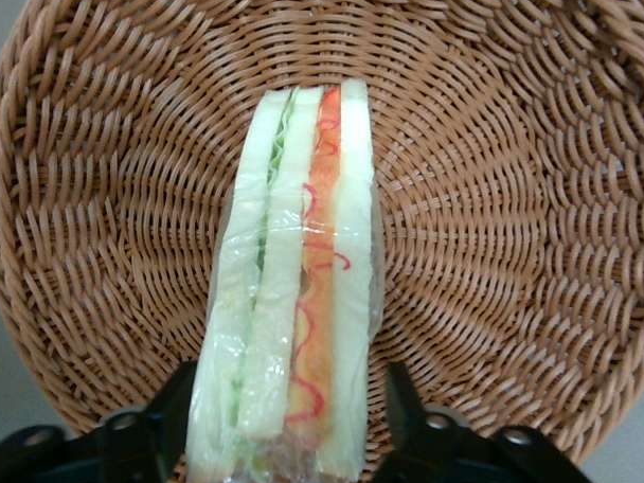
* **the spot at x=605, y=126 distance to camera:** 16.5 centimeters
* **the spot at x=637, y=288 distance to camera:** 16.6 centimeters
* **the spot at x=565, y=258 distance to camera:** 19.4 centimeters
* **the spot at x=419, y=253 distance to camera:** 20.6 centimeters
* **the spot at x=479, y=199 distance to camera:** 19.9 centimeters
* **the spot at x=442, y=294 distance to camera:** 21.0 centimeters
